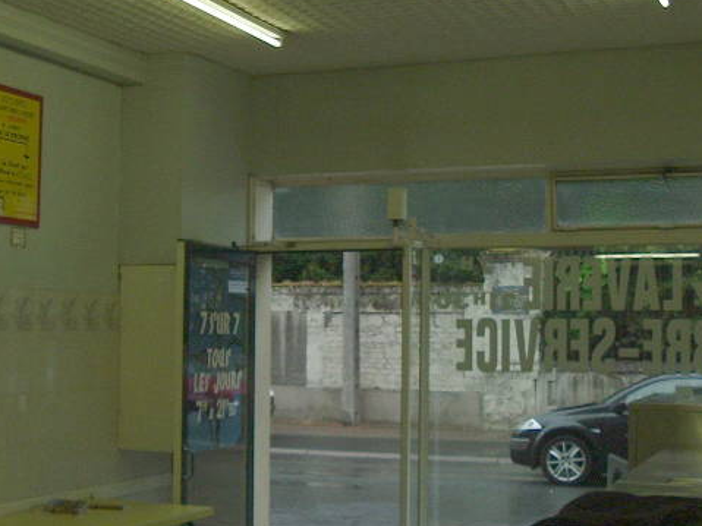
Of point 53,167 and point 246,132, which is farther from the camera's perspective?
point 246,132

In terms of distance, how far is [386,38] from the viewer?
19.4ft

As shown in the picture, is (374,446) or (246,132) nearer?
(246,132)

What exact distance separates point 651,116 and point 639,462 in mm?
1734

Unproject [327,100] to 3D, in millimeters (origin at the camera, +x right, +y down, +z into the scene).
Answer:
(-126, -872, 6600)

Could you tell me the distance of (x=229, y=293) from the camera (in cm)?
651

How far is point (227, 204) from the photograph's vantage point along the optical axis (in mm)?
6550

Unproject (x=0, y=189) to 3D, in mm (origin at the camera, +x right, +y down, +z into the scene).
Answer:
(-1521, -318, 5311)

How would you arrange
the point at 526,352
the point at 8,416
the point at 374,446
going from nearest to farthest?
the point at 8,416, the point at 526,352, the point at 374,446

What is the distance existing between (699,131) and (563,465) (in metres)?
1.78

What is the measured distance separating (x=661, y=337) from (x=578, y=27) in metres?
1.53

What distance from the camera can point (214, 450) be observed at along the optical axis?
6.36 meters

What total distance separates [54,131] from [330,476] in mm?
7378

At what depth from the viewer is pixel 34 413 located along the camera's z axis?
546 centimetres

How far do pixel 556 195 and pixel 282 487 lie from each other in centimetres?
624

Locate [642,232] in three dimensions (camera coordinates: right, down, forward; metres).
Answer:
(1.42, -0.15, 6.01)

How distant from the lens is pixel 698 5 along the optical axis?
5.32 m

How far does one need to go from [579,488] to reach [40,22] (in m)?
3.56

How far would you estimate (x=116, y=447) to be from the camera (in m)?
6.05

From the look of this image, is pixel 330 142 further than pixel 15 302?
Yes

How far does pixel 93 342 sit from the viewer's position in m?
5.92

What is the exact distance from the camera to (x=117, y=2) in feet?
17.2

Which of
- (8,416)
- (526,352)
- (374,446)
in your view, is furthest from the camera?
(374,446)
